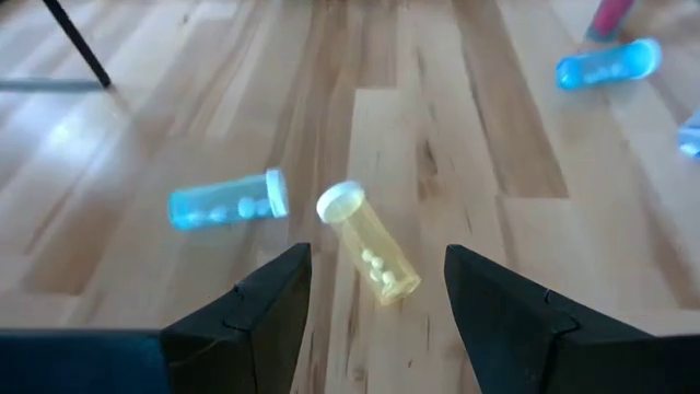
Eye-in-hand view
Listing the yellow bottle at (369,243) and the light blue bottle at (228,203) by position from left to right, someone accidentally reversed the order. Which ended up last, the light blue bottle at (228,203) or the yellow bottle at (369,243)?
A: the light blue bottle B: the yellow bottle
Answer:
A
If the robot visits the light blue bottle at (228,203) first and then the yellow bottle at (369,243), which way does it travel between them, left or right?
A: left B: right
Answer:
B
